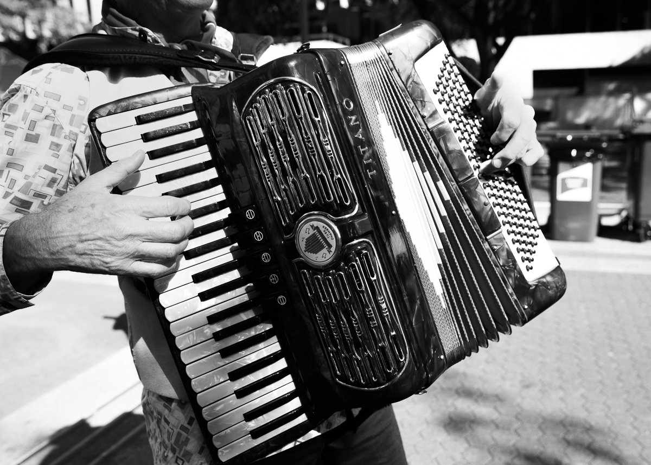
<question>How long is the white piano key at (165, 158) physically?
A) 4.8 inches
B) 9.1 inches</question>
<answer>A)</answer>
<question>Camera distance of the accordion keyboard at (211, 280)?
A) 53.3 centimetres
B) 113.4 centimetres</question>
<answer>B)</answer>
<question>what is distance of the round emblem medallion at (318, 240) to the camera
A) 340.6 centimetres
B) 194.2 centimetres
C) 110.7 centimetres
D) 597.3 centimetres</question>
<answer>C)</answer>
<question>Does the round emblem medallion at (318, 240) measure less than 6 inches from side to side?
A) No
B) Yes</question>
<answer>B)</answer>
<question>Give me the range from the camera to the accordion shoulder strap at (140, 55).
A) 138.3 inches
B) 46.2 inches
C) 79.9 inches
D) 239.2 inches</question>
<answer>B)</answer>
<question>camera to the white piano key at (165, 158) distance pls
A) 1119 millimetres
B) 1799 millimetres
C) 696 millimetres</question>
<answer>A)</answer>
